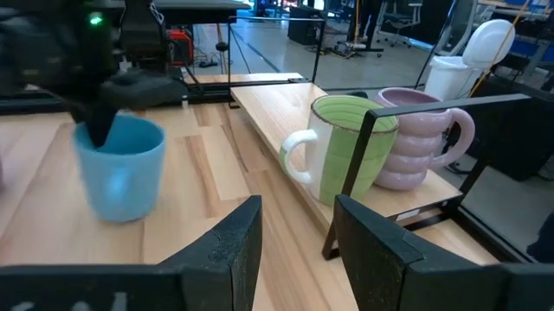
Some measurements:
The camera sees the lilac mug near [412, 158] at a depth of 31.4 centimetres.
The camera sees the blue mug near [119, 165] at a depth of 26.9 centimetres.
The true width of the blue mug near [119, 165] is 8.1 centimetres.
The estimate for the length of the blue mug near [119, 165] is 11.6 centimetres.
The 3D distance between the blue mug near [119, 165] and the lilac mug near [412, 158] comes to 30.8 centimetres.
